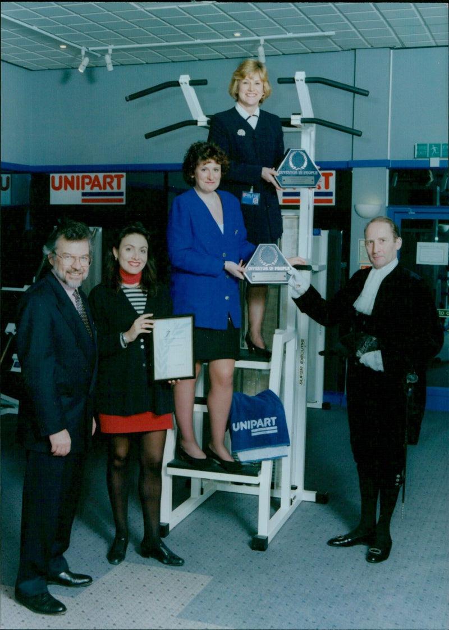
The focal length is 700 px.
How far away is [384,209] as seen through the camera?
7.07 metres

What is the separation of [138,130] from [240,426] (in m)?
5.09

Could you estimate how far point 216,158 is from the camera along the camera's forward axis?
340 centimetres

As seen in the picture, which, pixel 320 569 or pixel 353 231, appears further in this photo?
pixel 353 231

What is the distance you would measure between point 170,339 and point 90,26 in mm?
4330

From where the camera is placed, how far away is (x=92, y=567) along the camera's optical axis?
3.33 meters

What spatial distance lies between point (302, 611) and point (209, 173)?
2016 millimetres

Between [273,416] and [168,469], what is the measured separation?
625 mm

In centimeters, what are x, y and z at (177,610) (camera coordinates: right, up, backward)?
(-20, -123, -293)

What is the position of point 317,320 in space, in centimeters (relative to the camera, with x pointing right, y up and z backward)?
(50, -3, -378)

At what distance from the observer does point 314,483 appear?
4.71 meters

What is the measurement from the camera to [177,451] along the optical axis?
3.79m

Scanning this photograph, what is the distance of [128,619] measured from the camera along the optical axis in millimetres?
2854

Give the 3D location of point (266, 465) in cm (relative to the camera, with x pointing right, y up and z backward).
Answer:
(21, -77, -360)

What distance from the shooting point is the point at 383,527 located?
3535mm

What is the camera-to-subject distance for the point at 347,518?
408 cm

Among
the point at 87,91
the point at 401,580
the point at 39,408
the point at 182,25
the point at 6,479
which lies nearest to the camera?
the point at 39,408

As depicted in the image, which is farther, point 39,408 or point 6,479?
point 6,479

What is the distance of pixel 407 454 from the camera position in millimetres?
5477

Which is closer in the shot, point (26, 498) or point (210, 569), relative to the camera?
point (26, 498)

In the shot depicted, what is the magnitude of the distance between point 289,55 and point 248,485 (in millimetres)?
4704

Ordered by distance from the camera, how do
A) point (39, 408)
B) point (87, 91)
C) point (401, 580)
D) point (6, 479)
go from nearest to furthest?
1. point (39, 408)
2. point (401, 580)
3. point (6, 479)
4. point (87, 91)

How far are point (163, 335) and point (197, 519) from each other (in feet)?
4.51
